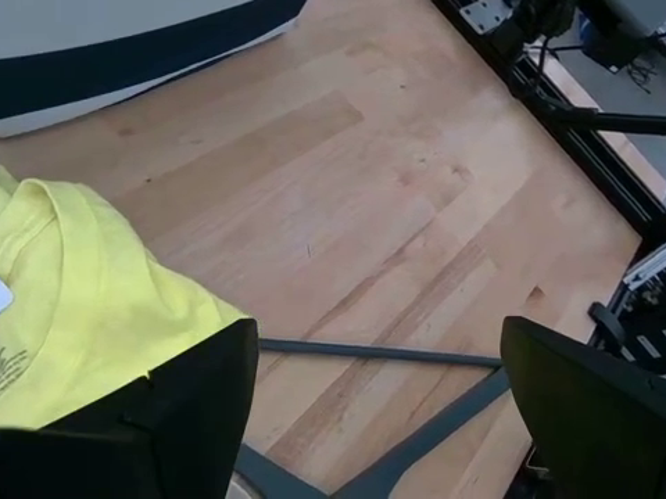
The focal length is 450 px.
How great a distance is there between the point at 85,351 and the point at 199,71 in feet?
1.012

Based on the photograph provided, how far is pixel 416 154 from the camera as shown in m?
0.544

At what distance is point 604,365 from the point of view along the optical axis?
7.7 centimetres

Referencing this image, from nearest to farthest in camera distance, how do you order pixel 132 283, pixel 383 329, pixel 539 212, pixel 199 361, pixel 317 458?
pixel 199 361 → pixel 132 283 → pixel 317 458 → pixel 383 329 → pixel 539 212

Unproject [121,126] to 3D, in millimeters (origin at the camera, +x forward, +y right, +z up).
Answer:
(401, -189, 110)

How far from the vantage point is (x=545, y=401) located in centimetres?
8.7

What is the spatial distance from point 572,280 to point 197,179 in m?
0.468

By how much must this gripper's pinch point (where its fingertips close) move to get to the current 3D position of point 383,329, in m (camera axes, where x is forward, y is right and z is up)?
(0.318, 0.038, -0.056)

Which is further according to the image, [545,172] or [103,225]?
[545,172]

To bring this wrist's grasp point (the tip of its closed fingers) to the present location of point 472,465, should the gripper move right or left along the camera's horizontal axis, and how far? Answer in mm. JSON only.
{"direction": "right", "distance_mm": 117}

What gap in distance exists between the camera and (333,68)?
54.6 centimetres

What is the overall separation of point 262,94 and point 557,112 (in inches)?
17.98

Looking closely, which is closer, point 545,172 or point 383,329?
point 383,329

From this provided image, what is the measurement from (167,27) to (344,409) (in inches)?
13.35

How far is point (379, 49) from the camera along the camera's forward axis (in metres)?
0.596

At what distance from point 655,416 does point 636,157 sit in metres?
0.848

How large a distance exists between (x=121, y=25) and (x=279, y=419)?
0.312 metres

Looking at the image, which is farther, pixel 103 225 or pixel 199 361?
pixel 103 225

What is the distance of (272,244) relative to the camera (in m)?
0.415

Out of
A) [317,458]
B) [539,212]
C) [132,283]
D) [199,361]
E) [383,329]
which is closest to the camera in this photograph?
[199,361]

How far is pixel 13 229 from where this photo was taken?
10.83 inches

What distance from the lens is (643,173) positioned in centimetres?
73.4

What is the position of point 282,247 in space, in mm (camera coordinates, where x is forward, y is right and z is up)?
(419, -47, 2)

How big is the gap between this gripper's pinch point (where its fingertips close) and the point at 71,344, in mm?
236

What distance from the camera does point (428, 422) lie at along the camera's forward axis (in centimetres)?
40.5

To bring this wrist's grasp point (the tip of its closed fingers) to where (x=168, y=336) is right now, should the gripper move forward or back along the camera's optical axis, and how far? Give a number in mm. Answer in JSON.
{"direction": "forward", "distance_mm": 189}

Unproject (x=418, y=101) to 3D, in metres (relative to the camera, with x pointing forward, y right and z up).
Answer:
(0.585, 0.111, 0.192)
